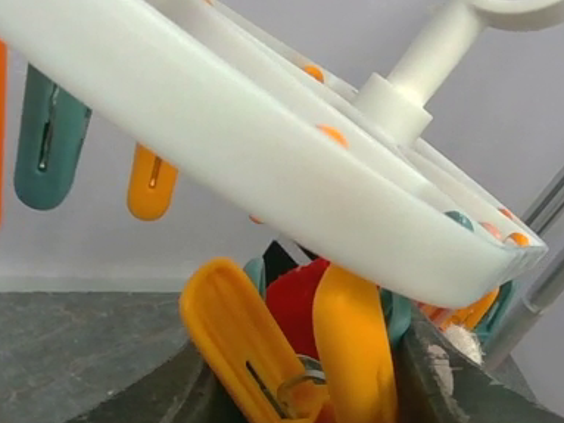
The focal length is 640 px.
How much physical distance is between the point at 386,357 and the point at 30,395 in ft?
1.832

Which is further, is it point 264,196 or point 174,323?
point 174,323

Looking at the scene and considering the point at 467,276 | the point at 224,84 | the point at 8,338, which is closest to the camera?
the point at 224,84

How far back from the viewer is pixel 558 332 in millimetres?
838

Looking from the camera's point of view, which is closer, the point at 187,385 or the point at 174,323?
the point at 187,385

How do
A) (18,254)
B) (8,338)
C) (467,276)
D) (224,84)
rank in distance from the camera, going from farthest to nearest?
1. (18,254)
2. (8,338)
3. (467,276)
4. (224,84)

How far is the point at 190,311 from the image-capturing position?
3.97 inches

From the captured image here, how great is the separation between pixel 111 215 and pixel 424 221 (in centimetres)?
61.0

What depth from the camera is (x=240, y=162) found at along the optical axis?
80mm

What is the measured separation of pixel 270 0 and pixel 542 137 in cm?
41.3

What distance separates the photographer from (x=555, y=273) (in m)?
0.494

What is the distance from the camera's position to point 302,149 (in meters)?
0.081

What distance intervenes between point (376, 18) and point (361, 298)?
21.02 inches

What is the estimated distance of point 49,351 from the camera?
62.3 centimetres

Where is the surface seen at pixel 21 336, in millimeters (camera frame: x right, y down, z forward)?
(-250, 121, 626)

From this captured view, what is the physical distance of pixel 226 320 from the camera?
0.106 meters

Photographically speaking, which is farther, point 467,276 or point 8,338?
point 8,338

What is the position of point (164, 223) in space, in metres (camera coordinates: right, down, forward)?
(-0.125, 0.013, 0.696)

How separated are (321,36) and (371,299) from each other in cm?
51.7

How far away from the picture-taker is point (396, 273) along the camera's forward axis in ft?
0.306

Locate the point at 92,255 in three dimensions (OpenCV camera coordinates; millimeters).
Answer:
(-203, 48, 698)

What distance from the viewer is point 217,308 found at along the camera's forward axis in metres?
0.105
